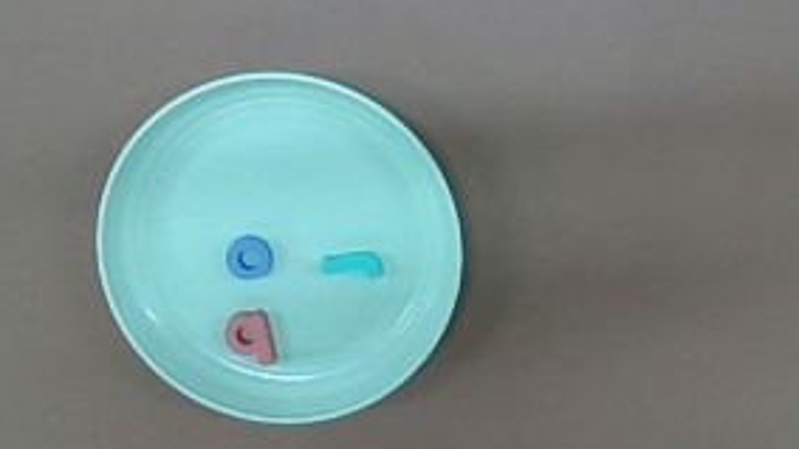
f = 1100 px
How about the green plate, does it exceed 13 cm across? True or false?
True.
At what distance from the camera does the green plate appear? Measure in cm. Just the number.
61.2
